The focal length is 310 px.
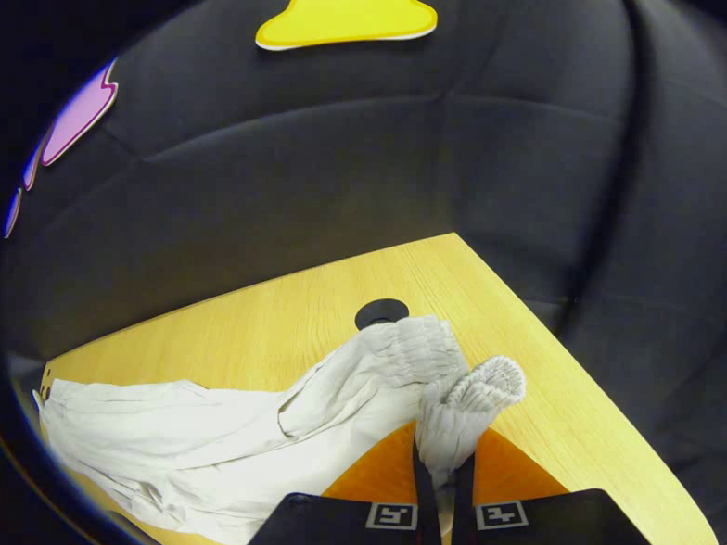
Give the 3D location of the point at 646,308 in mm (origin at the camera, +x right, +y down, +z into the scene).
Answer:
(344, 44, 239)

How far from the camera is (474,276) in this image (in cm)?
29.7

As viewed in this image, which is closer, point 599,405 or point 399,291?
point 599,405

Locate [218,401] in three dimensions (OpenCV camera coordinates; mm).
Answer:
(-132, 116, 210)

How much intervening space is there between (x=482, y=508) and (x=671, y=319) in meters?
0.384

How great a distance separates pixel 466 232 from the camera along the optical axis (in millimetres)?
390

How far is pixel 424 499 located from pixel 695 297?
0.395 m

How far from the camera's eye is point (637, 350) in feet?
0.848

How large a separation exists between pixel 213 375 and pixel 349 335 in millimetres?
143

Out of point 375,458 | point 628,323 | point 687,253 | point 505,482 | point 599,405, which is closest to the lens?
point 505,482

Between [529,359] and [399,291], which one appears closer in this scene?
[529,359]

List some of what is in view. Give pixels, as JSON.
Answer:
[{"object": "elastic waist", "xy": [463, 404]}]

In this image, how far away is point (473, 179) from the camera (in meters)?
0.335

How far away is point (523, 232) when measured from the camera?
13.70 inches

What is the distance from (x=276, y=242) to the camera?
0.349 metres

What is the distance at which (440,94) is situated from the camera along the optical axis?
0.254 metres

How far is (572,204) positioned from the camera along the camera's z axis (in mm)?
289

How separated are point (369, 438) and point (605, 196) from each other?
37.2cm
